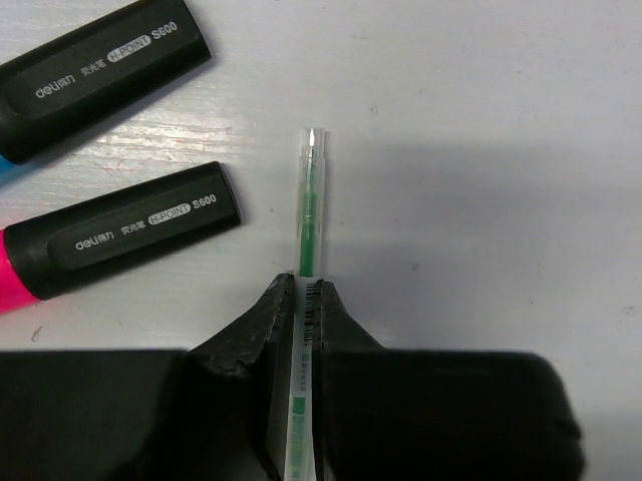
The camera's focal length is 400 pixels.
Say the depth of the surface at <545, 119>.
15.0 centimetres

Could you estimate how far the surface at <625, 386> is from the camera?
17.4 centimetres

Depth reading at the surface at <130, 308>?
14.6 centimetres

